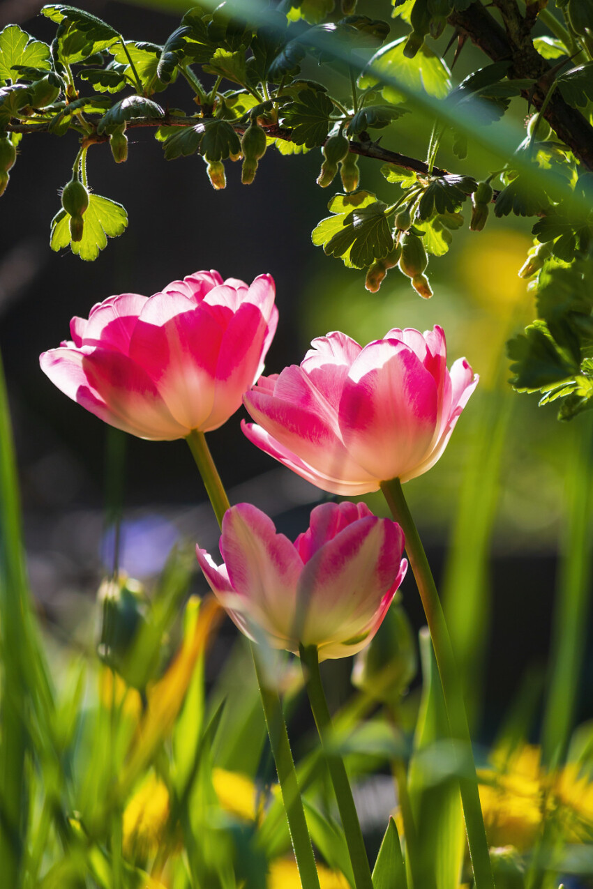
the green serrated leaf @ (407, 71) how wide roughly 2.7 cm
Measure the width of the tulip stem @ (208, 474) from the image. roughly 0.5 cm
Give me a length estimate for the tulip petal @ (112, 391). roughly 5.2 cm
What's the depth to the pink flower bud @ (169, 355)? roughly 37.1 cm
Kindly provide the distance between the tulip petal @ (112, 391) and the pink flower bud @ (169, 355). roughly 2.1 cm
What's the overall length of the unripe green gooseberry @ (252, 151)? roughly 1.8 cm
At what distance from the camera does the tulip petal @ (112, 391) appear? roughly 37.0 cm
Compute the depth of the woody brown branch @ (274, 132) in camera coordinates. roughly 37.1 cm
